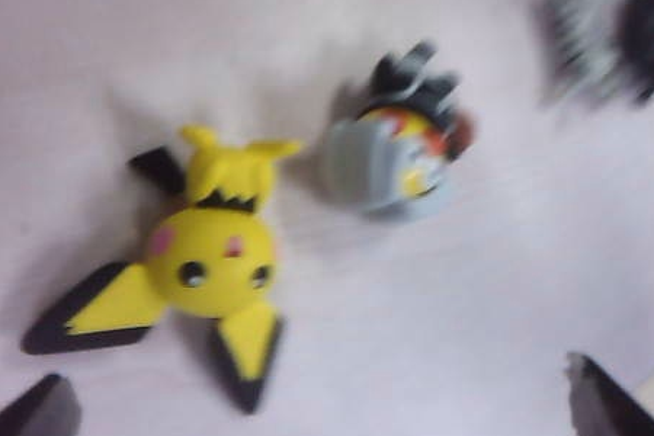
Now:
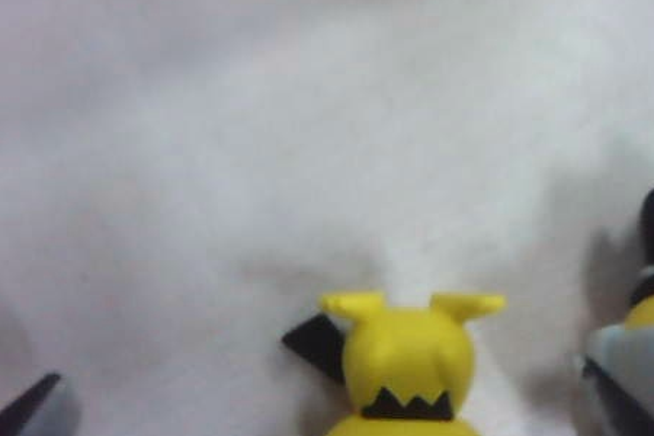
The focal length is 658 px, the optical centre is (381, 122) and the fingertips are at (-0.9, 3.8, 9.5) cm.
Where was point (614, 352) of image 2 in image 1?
[341, 136]
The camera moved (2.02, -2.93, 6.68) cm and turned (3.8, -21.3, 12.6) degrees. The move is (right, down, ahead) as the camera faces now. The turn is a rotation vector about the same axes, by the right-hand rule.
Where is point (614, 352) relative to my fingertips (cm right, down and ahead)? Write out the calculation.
In image 1: (341, 136)
Lens distortion: small
Without the rotation = (341, 136) rotated by (-3.8, 21.3, -12.6) degrees = (600, 162)
Disparity in y = 162 - 352 = -190 px
Pixels from centre = 162 - 122 = 40 px
Depth = (focal length * move down - pixels from centre * move ahead) / disparity = (658 * (-2.93) - 40 * 6.68) / (-190) = (-1927.94 - 267.2) / (-190) = -2195.14 / (-190) = 11.6 cm
Right of the camera = (x - centre x) * depth / focal length = (614 - 381) * 11.6 / 658 = 4.1 cm
Down from the camera = (y - centre y) * depth / focal length = (352 - 122) * 11.6 / 658 = 4.1 cm
From the fingertips = (right, down, depth) - fingertips = (4.1, 4.1, 11.6) - (-0.9, 3.8, 9.5) = (5.0, 0.3, 2.1) cm
If I closed now, would that point be between the fingertips? no
